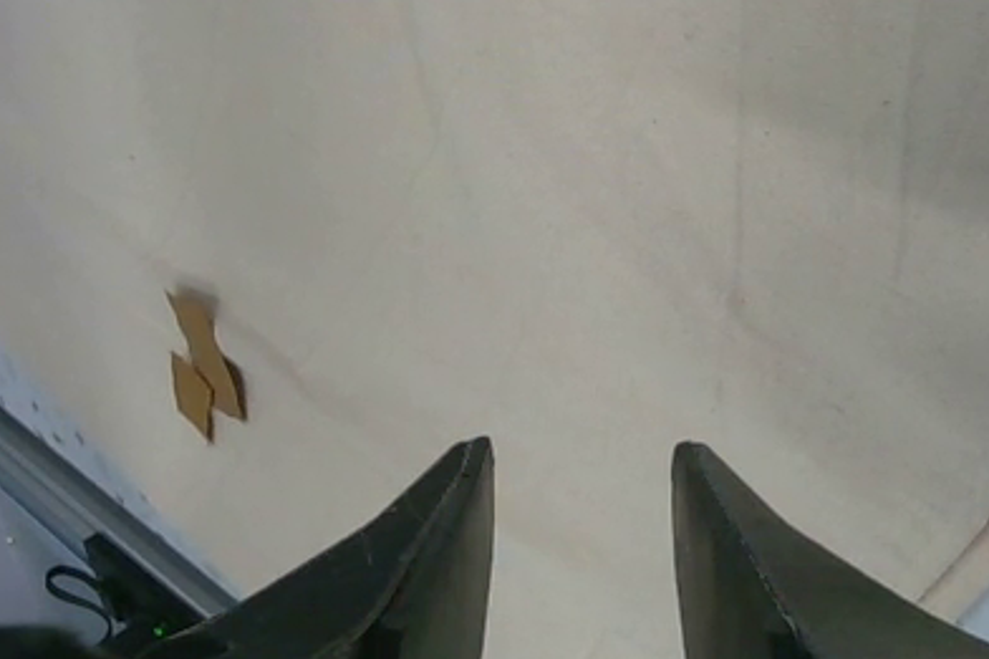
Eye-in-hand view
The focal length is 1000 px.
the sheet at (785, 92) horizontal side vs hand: Right
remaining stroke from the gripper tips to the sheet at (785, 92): 0.074 metres
